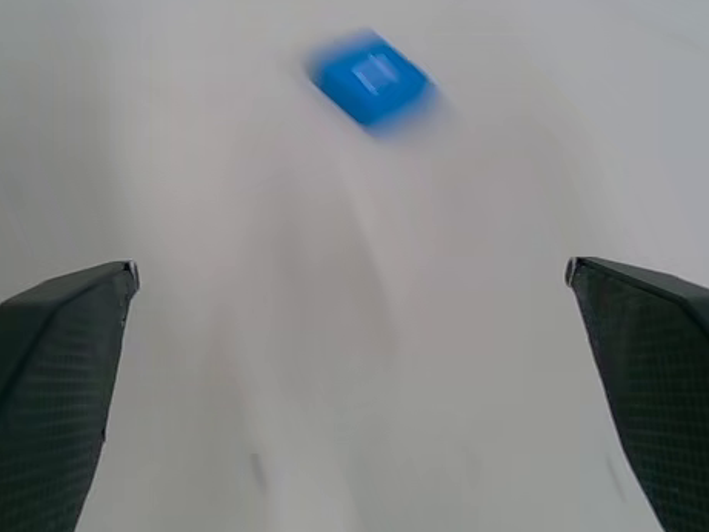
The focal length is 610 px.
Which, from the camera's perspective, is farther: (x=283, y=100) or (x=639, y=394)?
(x=283, y=100)

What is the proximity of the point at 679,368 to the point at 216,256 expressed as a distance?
0.12 metres

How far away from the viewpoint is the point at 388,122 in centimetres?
21.4

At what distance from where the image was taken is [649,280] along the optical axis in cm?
8.6

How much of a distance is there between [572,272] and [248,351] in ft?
0.28

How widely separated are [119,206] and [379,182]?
0.08 meters

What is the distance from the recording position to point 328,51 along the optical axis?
23.0cm

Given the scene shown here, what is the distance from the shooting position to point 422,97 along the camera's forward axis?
0.22m

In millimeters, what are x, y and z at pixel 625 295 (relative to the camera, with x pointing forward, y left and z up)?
(89, -39, -4)

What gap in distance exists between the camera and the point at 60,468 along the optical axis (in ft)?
0.24

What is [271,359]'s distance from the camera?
6.26 inches

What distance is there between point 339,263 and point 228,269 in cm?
3.2

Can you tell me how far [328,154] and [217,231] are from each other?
0.160ft

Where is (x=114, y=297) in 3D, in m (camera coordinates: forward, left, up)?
(0.093, 0.037, -0.005)

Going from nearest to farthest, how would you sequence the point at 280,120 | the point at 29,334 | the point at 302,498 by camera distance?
the point at 29,334 → the point at 302,498 → the point at 280,120

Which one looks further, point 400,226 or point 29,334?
point 400,226

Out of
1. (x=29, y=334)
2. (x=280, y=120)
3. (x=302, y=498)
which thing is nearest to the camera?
(x=29, y=334)

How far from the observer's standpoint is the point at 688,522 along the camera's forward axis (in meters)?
0.07

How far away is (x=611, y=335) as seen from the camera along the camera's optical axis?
0.307 ft

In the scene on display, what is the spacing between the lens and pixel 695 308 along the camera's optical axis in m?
0.07

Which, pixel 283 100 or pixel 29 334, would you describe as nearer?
pixel 29 334

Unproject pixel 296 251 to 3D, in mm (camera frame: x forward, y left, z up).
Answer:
(178, 17, 5)

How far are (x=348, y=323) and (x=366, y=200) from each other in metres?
0.04
